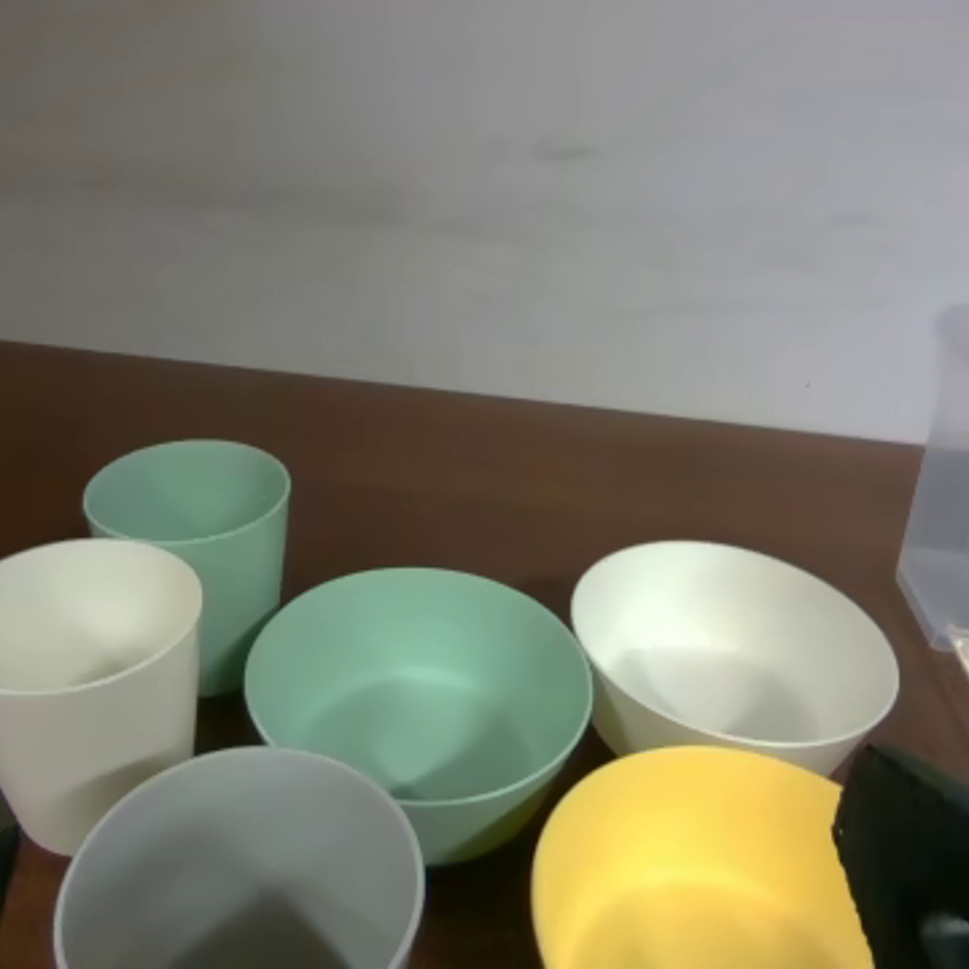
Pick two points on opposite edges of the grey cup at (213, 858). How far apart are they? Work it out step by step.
True size: about 7.5 cm
Endpoints: (76, 858), (418, 858)
Size in the image = 418 - 76 = 342 px
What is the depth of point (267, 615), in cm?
35.3
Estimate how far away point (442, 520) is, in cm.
48.7
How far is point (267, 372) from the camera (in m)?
0.66
